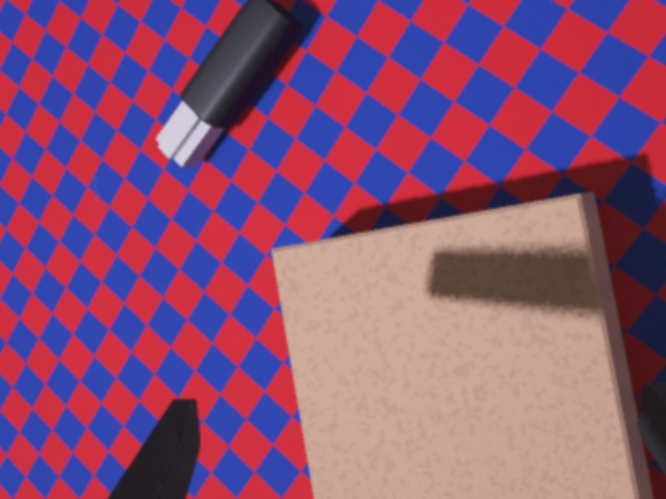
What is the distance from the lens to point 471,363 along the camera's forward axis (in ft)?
0.485

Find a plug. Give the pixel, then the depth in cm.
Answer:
(230, 78), 18.4 cm

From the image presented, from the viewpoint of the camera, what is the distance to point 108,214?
22.3cm

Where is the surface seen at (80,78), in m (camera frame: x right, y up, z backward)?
(-0.079, 0.053, -0.223)

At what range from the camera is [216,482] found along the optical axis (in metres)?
0.213

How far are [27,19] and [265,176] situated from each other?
0.334 feet

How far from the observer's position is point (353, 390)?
160mm

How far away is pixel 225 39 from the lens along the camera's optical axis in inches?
7.24

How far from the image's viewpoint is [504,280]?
0.143 metres

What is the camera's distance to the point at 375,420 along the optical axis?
15.8 cm

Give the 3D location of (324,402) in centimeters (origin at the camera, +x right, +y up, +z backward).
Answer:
(-0.2, -3.4, -16.3)

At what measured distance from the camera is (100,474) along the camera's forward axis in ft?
0.762

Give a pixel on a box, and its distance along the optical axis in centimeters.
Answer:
[472,412], 14.8 centimeters
